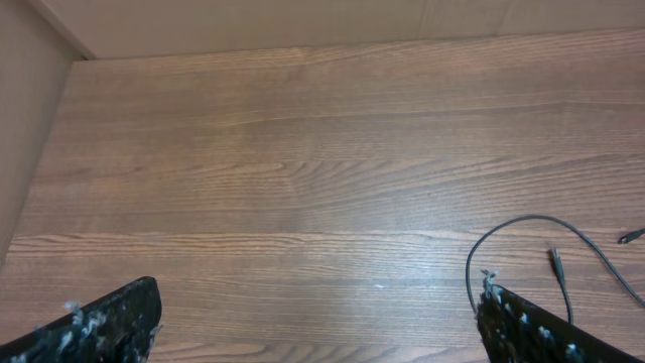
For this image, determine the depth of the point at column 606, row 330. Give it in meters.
0.440
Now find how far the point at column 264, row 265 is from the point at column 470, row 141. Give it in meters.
0.395
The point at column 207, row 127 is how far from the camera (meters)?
0.607
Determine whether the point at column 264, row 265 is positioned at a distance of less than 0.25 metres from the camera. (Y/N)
N
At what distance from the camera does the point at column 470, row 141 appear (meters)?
0.553
